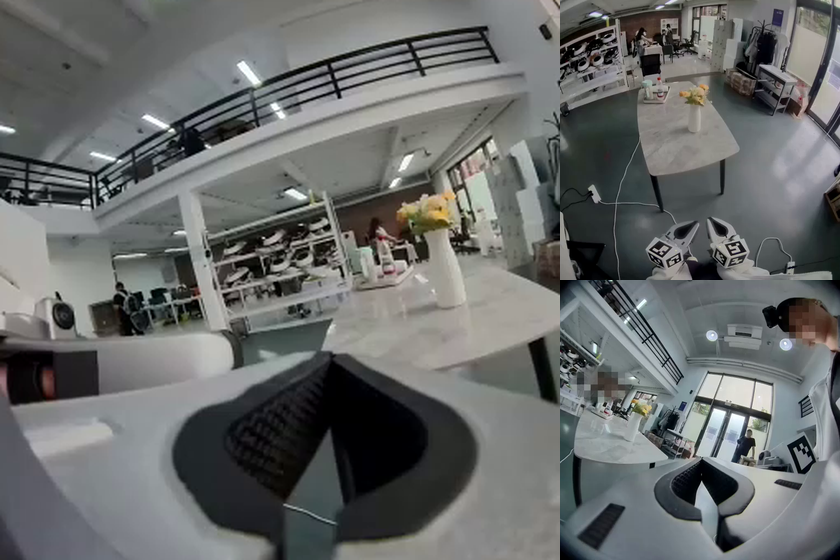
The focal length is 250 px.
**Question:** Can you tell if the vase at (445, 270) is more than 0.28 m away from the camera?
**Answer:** yep

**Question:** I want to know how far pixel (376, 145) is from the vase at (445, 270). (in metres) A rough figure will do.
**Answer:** 4.4 m

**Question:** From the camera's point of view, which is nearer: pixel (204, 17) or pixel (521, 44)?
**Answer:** pixel (521, 44)

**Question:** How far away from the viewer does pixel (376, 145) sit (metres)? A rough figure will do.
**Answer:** 4.0 m

